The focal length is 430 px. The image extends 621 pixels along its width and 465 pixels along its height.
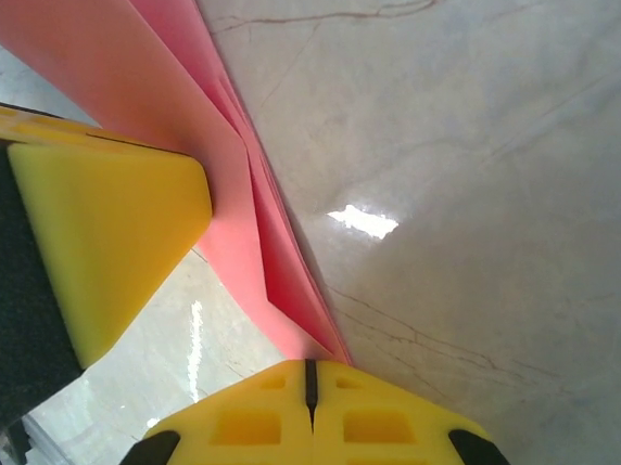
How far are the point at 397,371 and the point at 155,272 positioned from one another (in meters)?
0.048

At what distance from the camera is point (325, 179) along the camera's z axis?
2.93 inches

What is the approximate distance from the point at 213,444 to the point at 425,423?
3.2cm

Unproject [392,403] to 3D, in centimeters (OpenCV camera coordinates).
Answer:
(1.3, 2.8, 7.1)

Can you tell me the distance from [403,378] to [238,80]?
0.064m

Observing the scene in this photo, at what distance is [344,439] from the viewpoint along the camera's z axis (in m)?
0.062

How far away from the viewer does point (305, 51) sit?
0.067 metres

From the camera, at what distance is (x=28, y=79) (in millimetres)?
121

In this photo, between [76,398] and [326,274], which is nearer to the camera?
[326,274]

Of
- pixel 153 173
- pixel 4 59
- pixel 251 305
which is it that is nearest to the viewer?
pixel 153 173

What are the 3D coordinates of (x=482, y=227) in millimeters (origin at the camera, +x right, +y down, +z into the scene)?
(25, -1, 62)

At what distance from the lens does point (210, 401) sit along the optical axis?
0.072m

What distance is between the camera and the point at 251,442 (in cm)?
7.1

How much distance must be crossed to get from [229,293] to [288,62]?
2.22 inches

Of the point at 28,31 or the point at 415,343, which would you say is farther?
the point at 28,31

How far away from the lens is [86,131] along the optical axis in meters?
0.080

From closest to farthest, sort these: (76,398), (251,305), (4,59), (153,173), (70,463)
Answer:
1. (153,173)
2. (251,305)
3. (4,59)
4. (76,398)
5. (70,463)

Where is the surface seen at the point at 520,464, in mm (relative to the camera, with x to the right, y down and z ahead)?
(36, 40, 73)

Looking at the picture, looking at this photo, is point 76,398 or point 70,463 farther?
point 70,463

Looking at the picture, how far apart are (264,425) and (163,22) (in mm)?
76

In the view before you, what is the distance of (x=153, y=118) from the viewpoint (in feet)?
0.301

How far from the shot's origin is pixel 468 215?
0.204 feet

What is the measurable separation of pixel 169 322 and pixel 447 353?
0.275 ft
